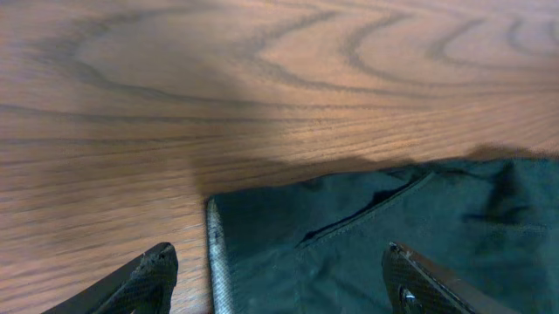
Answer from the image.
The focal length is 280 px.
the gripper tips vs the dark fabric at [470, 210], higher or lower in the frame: Lower.
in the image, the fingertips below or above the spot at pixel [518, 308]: Above.
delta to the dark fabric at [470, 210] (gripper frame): Right by 15.7 centimetres, then down by 7.0 centimetres, then forward by 12.0 centimetres.
